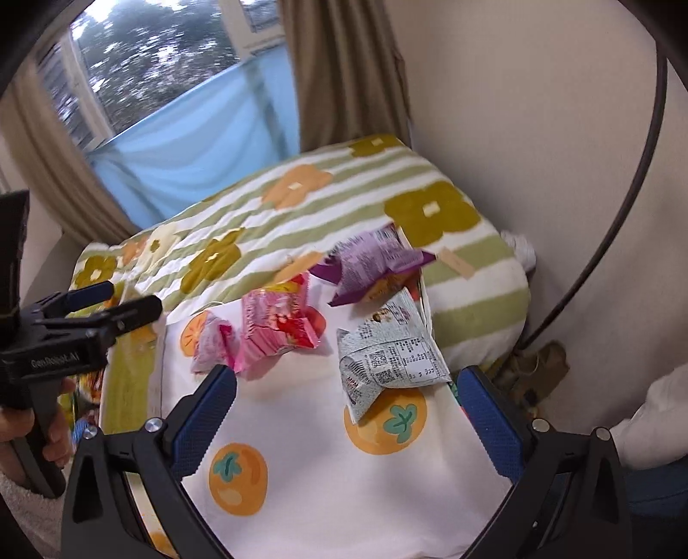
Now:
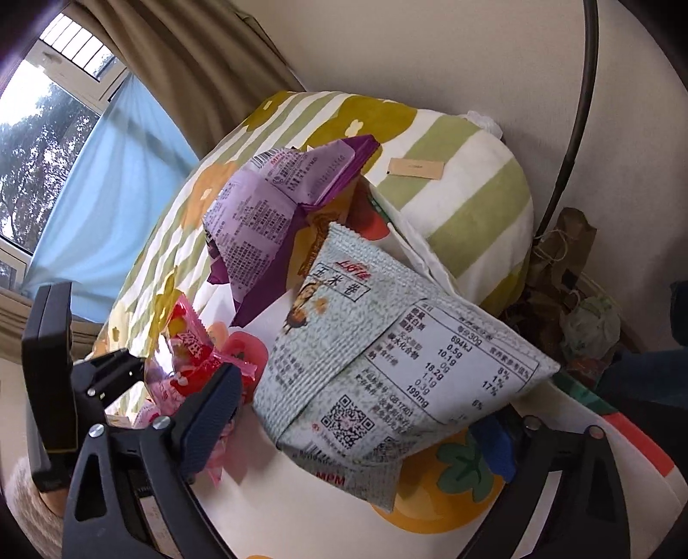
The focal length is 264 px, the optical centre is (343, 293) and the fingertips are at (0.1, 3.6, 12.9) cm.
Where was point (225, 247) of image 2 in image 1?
[347, 268]
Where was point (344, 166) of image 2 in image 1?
[416, 260]
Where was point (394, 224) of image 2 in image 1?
[422, 299]
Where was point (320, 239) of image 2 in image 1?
[387, 287]
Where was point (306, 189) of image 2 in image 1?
[394, 263]
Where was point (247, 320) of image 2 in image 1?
[336, 304]
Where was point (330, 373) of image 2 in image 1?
[381, 341]
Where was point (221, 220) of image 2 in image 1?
[350, 254]
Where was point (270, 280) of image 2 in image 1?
[356, 293]
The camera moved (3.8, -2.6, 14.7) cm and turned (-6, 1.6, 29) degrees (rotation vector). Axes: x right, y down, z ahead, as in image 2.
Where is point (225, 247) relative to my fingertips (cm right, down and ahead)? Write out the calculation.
Same point in image 1: (347, 268)
Lens distortion: too large to triangulate
Depth ≈ 13.2 cm
Right of the camera ≈ -6.4 cm
Down from the camera ≈ -2.5 cm
Offset = (right, down, depth) − fingertips = (-6.4, -2.5, 13.2) − (0.1, 3.6, 12.9) = (-6.5, -6.1, 0.3) cm
Is that point where the fingertips would close? no
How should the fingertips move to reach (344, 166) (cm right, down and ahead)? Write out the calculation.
Same point in image 1: (416, 260)
Lens distortion: too large to triangulate
Depth ≈ 12.8 cm
Right of the camera ≈ 0.1 cm
Down from the camera ≈ -6.7 cm
Offset = (right, down, depth) − fingertips = (0.1, -6.7, 12.8) − (0.1, 3.6, 12.9) = (0.0, -10.3, -0.1) cm
Is that point where the fingertips would close? no
